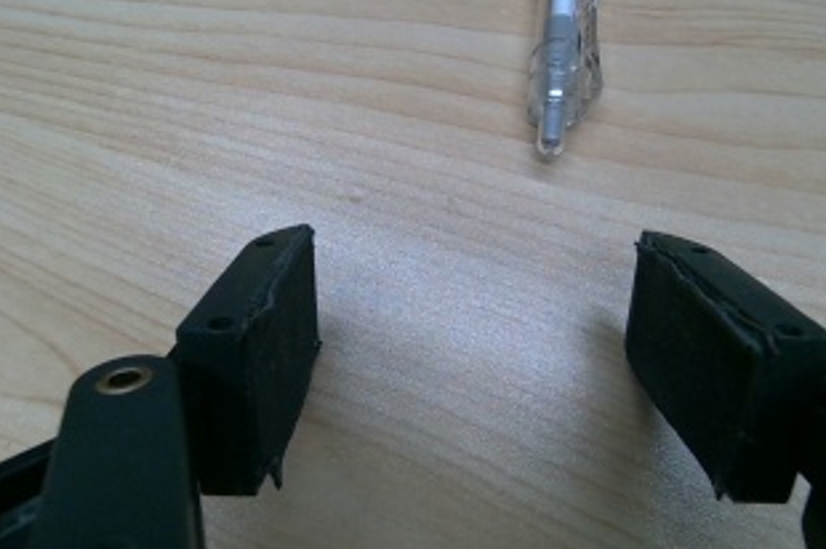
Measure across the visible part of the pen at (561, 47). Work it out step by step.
True size ≈ 1.4 cm
Edges: (536, 47), (598, 47)
Apparent size = 598 - 536 = 62 px
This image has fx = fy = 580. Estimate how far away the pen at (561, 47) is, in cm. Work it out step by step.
Depth = focal length * true size / apparent size = 580 * 1.4 / 62 = 13.1 cm
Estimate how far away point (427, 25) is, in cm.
14.9
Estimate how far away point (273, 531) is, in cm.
9.2
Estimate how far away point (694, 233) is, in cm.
11.9
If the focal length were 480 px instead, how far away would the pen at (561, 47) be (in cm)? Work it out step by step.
Depth = focal length * true size / apparent size = 480 * 1.4 / 62 = 10.8 cm
